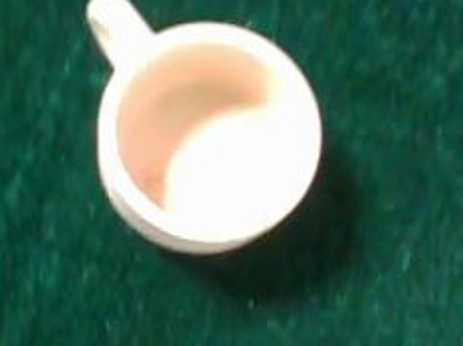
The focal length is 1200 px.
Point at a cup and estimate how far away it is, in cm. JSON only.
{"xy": [208, 127], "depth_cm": 33.3}
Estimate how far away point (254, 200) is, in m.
0.314
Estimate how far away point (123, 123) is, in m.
0.308
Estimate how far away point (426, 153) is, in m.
0.337
